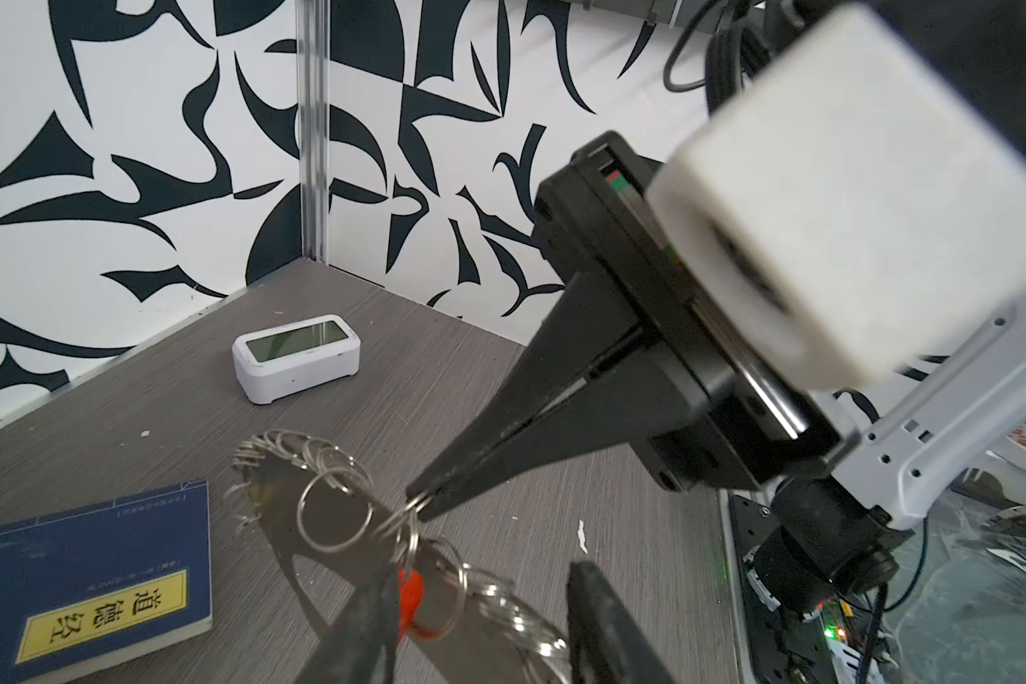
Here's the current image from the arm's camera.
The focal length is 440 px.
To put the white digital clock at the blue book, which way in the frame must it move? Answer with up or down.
Down
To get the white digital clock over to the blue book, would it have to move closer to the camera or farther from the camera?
Closer
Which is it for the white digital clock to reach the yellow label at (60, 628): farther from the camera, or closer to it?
Closer
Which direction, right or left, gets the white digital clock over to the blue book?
Left
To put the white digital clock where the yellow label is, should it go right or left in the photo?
Left
